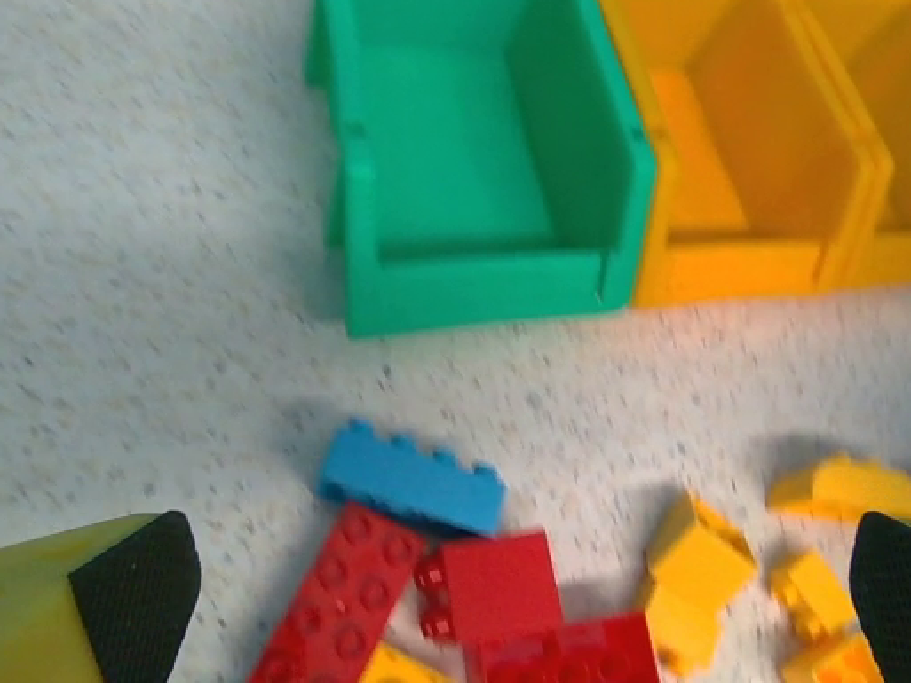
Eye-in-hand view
**Can you estimate how wide the yellow lego at (805,584) actually is? Tell me briefly.**
1.0 inches

**Camera distance of the blue lego at (427,490)? Tell me briefly.**
Looks like 9.4 inches.

**Which is the more distant of the yellow lego at (805,584) and the dark red lego at (315,655)? Answer in a sentence.**
The yellow lego, it's more distant.

